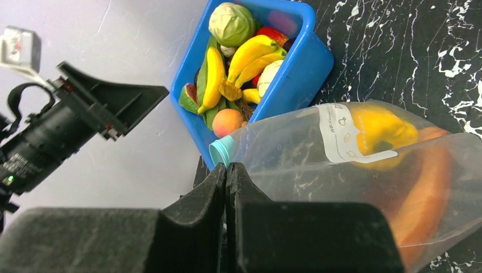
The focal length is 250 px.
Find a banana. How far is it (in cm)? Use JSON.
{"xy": [260, 45], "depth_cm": 45.5}
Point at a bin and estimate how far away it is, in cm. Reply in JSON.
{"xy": [286, 15], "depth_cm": 40.1}
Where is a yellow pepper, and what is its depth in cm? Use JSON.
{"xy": [387, 133], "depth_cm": 25.3}
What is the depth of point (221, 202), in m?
0.118
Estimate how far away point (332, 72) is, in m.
0.439
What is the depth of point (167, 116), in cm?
71.0
